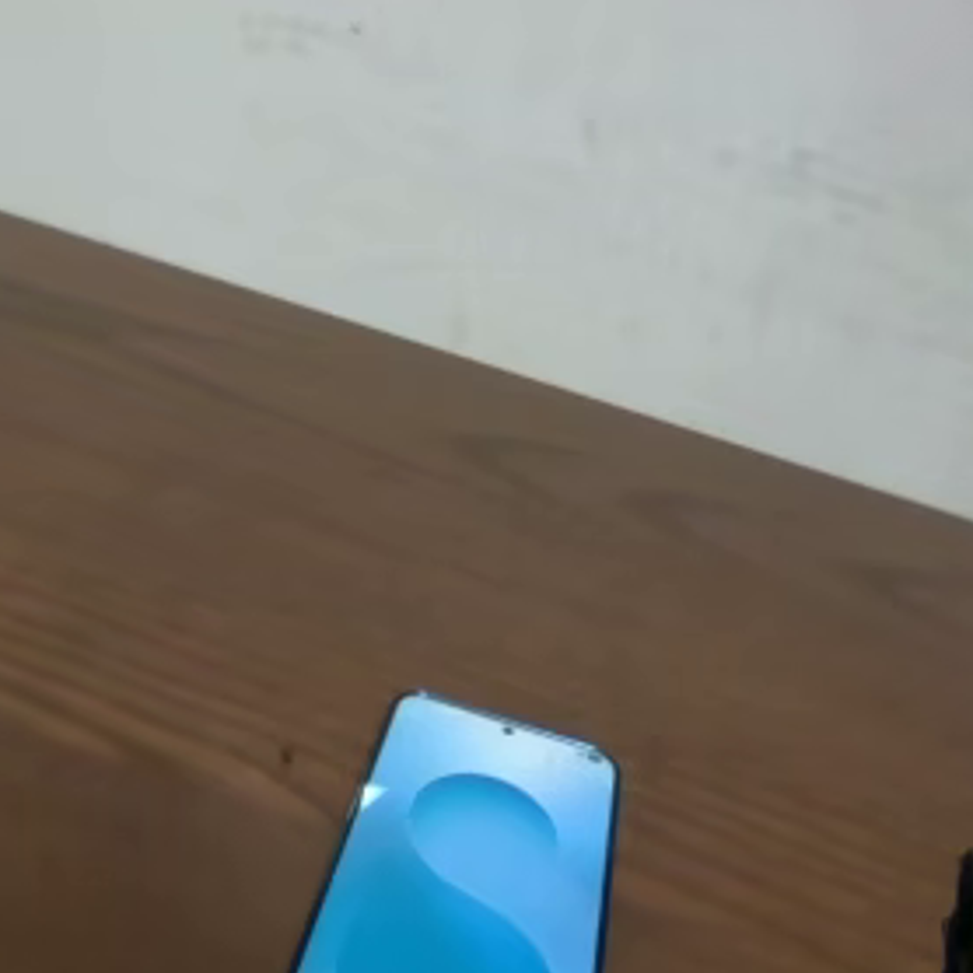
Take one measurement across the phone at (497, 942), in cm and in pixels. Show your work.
Actual span ≈ 7.7 cm
Edge pixels: (312, 920), (604, 955)
Span in pixels = √((604 - 312)² + (955 - 920)²) = 294 px
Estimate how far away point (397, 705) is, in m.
0.358
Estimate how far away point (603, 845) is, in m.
0.329
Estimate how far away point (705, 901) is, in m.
0.334
